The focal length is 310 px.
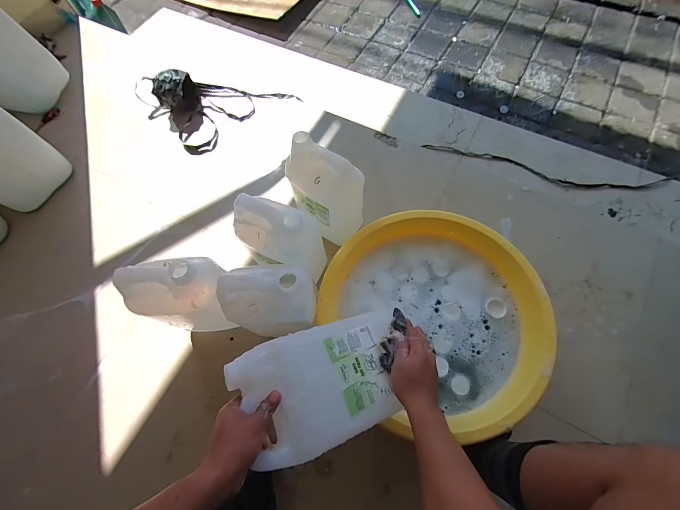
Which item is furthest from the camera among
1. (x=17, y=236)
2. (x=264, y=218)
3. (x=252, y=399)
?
(x=17, y=236)

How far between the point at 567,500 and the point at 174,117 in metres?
1.49

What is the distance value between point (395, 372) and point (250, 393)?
226 mm

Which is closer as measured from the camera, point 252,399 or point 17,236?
point 252,399

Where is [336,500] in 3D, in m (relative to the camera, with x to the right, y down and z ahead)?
(-0.007, 0.560, 0.699)

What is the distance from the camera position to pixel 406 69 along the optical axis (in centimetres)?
168.3

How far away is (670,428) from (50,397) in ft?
5.13

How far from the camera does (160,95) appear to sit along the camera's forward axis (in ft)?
3.73

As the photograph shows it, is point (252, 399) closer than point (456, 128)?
Yes

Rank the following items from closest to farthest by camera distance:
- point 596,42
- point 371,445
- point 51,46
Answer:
point 371,445, point 51,46, point 596,42

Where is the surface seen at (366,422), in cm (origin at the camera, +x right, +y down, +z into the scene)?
(4.0, 25.5, 46.7)

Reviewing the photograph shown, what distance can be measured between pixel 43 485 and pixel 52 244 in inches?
28.05

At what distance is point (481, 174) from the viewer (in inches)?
39.83

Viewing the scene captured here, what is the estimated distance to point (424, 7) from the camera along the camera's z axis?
1917mm

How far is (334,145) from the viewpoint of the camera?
1.09m

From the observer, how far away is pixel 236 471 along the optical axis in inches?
14.64

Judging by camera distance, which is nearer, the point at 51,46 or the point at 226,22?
the point at 51,46

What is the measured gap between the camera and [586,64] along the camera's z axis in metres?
1.63

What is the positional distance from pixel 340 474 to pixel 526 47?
2.19 meters

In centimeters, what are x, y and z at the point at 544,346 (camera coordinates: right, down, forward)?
(41.5, 18.5, 62.3)

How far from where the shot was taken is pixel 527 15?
6.037 ft

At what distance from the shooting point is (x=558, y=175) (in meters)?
1.17

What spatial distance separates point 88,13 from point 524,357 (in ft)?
8.48
